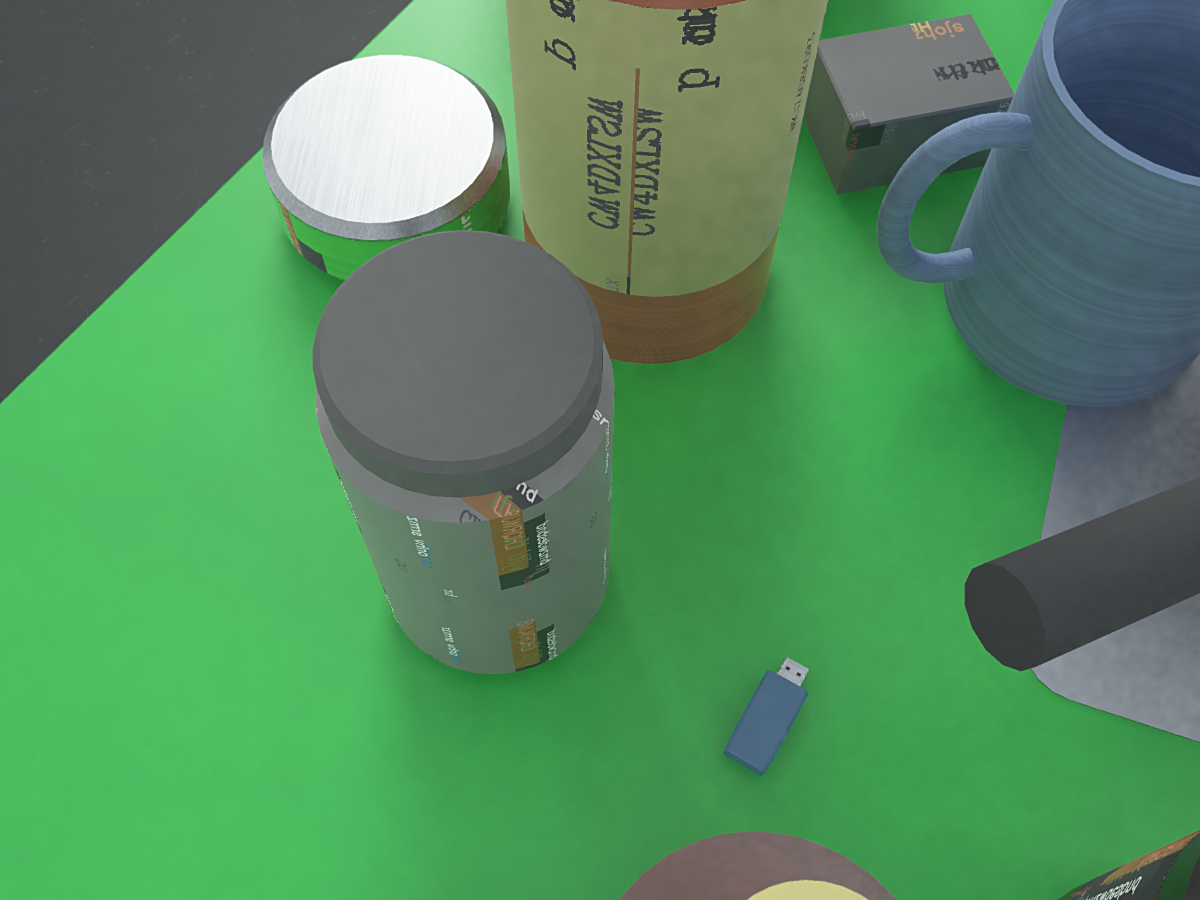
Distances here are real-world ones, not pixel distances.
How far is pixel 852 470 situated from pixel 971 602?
162 mm

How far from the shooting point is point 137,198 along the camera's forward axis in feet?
4.718

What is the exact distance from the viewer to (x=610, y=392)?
286 mm

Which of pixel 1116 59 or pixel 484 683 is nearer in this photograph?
pixel 484 683

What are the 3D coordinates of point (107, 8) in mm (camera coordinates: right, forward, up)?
(-638, 1587, 572)

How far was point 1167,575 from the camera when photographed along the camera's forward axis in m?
0.238

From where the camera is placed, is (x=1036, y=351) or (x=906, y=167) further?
(x=1036, y=351)

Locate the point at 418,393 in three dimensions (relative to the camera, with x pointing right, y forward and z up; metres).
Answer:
(-0.039, 0.263, 0.012)

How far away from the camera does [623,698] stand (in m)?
0.367

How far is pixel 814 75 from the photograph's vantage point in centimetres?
45.5

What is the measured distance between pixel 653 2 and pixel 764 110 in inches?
2.14

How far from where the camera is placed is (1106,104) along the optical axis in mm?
413

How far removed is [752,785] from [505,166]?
22.6 cm

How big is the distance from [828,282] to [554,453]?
0.207 metres

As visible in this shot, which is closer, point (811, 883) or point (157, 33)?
point (811, 883)

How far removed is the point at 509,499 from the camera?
271mm

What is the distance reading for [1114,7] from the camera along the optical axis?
0.375 meters
